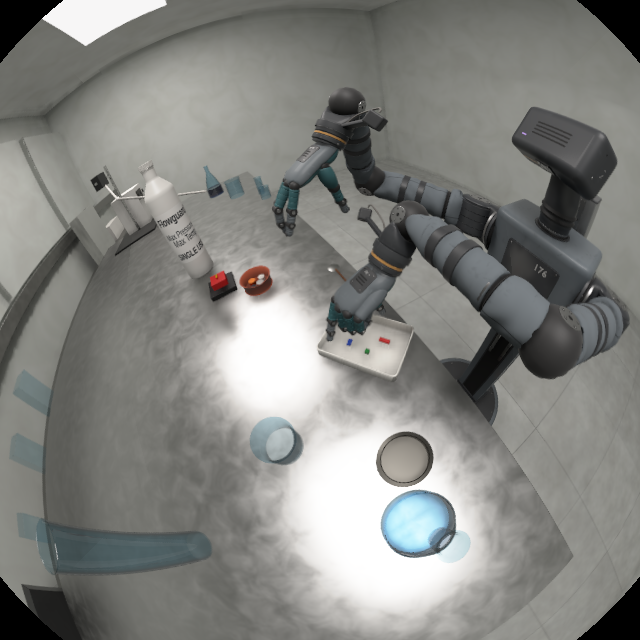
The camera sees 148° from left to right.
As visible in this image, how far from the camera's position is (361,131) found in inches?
13.74

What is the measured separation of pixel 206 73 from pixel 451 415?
405.6cm

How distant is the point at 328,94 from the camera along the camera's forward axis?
2.658m

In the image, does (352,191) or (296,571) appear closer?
(296,571)

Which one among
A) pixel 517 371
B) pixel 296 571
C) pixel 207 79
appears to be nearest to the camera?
pixel 296 571

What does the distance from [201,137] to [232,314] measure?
131.77 inches

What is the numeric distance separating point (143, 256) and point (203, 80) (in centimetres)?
290.3

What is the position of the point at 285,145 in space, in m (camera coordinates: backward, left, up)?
(-3.061, 0.520, 2.630)

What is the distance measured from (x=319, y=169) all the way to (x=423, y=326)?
138.7cm

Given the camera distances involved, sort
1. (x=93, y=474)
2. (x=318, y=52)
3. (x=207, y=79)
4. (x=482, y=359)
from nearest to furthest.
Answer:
(x=93, y=474)
(x=482, y=359)
(x=207, y=79)
(x=318, y=52)

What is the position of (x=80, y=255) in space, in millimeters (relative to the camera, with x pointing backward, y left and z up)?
(-1413, 2139, 576)

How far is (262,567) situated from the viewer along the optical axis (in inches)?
10.74

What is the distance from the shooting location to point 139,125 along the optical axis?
6.205ft

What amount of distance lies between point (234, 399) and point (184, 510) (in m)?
0.284

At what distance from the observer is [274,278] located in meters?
0.738

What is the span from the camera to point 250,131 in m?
2.699

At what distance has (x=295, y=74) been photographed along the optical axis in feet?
7.443

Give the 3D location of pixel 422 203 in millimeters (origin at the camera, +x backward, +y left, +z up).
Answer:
(-487, -233, 265)

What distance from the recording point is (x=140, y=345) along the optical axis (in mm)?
674

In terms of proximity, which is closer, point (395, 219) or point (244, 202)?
point (395, 219)

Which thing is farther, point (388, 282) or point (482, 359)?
point (482, 359)

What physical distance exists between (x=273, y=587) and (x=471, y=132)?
3.947 metres

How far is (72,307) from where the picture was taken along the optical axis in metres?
1.195
